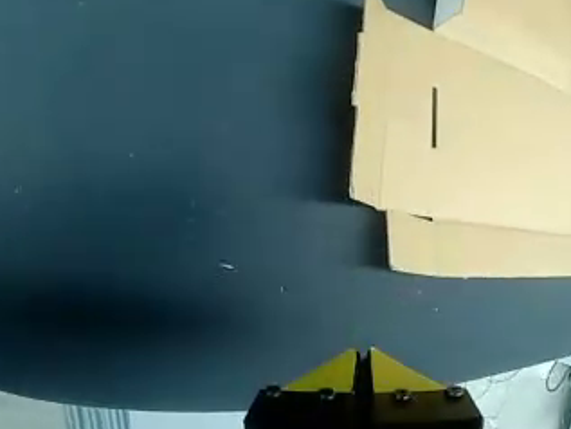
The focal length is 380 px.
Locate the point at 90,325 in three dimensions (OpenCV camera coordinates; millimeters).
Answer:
(-108, 58, 182)

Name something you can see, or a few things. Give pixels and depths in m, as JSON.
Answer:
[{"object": "flat box", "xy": [490, 119], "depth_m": 0.247}, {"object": "tabletop", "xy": [132, 136], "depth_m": 0.191}]

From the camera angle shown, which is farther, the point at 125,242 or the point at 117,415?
the point at 117,415

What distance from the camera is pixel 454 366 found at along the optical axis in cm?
23.0

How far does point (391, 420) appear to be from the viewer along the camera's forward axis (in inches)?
2.58

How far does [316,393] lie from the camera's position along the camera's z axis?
84mm

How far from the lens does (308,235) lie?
21.1 centimetres

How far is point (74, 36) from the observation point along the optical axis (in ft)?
0.602

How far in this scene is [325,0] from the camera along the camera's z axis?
220 mm

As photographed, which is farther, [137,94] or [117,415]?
[117,415]

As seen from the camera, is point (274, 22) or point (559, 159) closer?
point (274, 22)

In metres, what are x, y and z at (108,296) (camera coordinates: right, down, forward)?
(-0.096, 0.042, 0.185)

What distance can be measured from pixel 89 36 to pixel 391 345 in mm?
263

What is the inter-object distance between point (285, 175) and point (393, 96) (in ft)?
0.289

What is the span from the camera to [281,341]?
8.07 inches

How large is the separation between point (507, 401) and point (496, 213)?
1296 millimetres

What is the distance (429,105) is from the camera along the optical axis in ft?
0.769

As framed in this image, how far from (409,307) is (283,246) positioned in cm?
8.9
